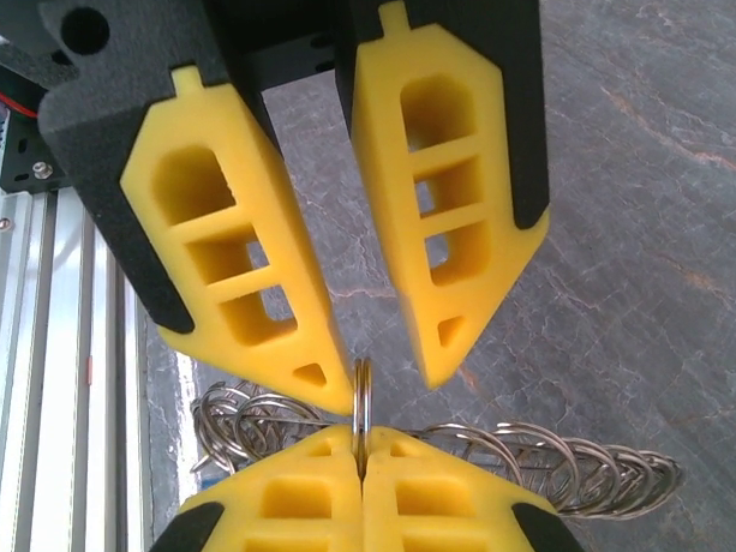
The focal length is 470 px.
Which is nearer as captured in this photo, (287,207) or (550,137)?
(287,207)

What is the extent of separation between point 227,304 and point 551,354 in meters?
0.25

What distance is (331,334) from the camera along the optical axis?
3.32 inches

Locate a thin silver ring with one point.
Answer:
(364, 388)

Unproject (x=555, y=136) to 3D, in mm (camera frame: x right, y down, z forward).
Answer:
(148, -110, 369)

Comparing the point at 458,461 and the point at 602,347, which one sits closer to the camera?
the point at 458,461

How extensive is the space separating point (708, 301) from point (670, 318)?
3.0 cm

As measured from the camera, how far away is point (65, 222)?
13.72 inches

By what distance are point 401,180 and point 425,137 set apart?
0.02 m

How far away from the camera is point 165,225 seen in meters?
0.07

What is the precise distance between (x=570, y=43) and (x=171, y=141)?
0.46 m

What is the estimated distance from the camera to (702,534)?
23.7 centimetres

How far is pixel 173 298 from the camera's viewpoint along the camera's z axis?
76mm

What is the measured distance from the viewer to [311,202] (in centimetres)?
34.7

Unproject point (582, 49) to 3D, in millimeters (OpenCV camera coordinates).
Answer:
(192, -203, 417)

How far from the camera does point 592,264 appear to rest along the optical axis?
0.31 metres

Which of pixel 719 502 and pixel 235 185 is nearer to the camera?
pixel 235 185

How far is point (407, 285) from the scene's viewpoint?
0.08 metres
